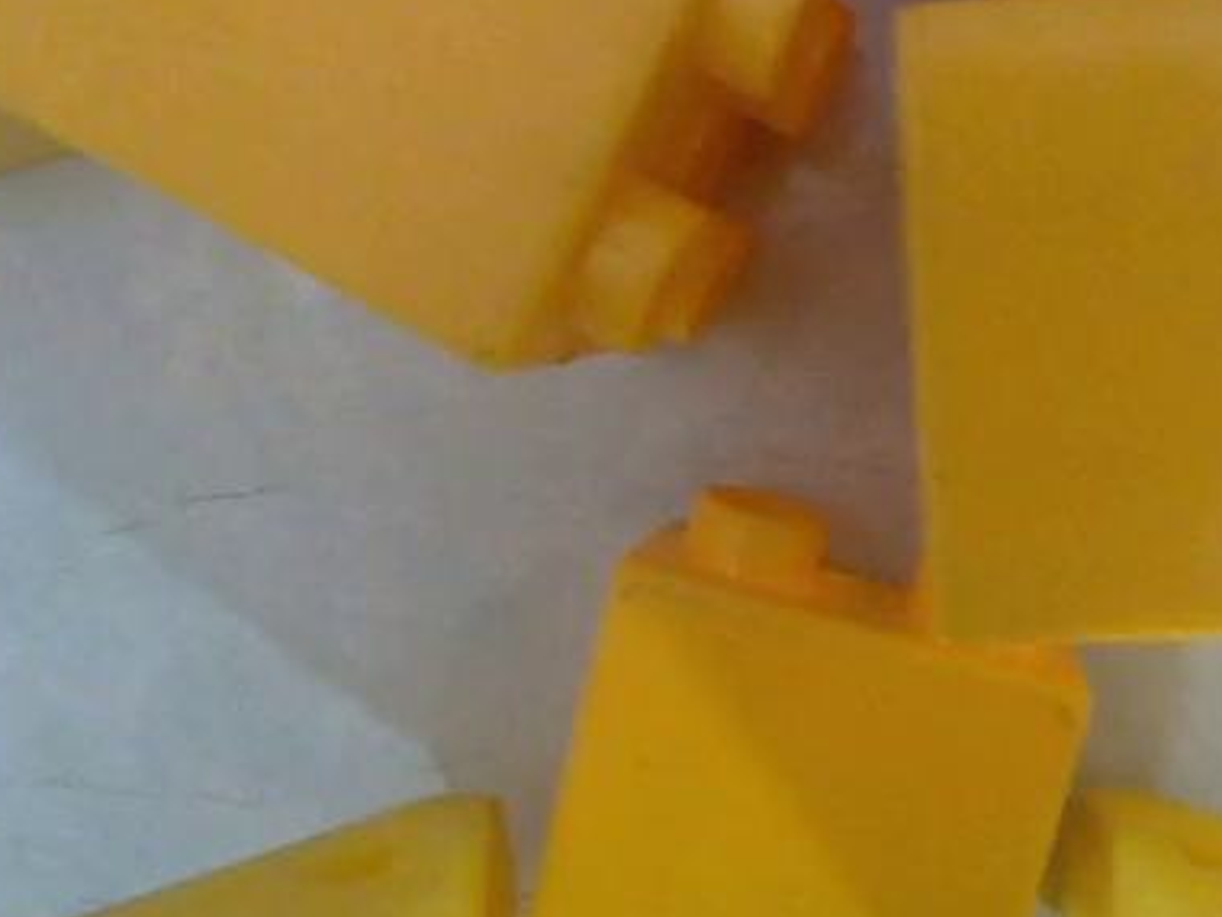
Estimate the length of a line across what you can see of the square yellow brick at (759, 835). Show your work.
Actual size ≈ 3.0 cm
Edges: (566, 780), (1030, 913)
Apparent size = sqrt((1030 - 566)^2 + (913 - 780)^2) = 483 px
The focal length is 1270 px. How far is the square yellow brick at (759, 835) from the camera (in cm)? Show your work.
Depth = focal length * actual size / apparent size = 1270 * 3.0 / 483 = 7.9 cm
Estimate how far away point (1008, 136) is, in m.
0.06
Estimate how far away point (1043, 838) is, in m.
0.08
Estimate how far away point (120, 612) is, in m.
0.10
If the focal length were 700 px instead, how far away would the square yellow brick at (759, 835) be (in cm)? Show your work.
Depth = focal length * actual size / apparent size = 700 * 3.0 / 483 = 4.3 cm
